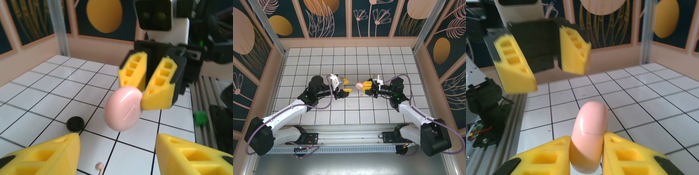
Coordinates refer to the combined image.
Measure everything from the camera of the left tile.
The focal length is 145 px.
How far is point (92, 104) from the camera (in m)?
0.489
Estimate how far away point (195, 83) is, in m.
0.624
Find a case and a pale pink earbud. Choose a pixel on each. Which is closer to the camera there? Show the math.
Case: pixel (123, 108), depth ≈ 13.7 cm
Pale pink earbud: pixel (99, 166), depth ≈ 31.7 cm
Compare the depths: 13.7 < 31.7
Closer to the camera: case
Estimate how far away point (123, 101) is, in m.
0.136
